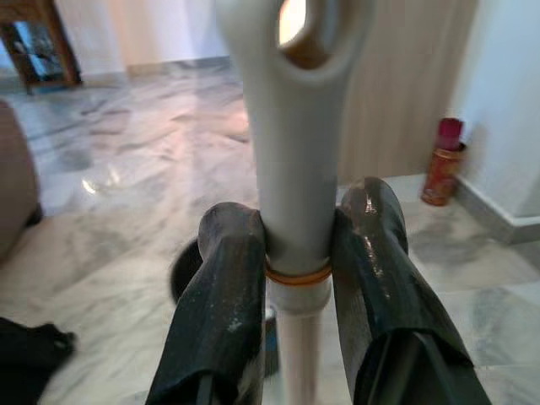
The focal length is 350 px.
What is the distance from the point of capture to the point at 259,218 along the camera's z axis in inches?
3.59

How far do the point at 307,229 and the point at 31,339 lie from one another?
987 millimetres

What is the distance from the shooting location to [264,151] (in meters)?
0.075

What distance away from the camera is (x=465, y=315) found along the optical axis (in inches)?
35.61

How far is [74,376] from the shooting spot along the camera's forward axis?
2.748 feet

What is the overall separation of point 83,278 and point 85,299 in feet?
0.301

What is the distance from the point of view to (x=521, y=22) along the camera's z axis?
92.4 centimetres

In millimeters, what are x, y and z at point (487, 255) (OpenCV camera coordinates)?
(660, 172, 1061)

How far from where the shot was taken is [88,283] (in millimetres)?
1041

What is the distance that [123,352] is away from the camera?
87.2 cm

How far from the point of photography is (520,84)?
95.4 cm

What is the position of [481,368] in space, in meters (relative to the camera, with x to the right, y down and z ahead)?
(0.494, 0.402, 0.817)

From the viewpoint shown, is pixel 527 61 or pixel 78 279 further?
pixel 78 279

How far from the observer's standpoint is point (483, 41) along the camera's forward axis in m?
1.067

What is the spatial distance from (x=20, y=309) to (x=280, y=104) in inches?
47.66

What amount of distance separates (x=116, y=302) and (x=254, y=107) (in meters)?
1.063

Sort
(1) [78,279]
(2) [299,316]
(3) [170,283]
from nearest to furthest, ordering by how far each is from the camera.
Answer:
(2) [299,316] → (3) [170,283] → (1) [78,279]

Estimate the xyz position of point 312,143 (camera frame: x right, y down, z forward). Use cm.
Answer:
(0.8, -1.2, 7.2)

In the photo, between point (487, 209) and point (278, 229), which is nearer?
point (278, 229)

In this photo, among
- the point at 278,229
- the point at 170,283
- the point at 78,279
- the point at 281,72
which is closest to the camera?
the point at 281,72

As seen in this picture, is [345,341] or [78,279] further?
[78,279]

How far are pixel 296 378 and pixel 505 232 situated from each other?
45.95 inches
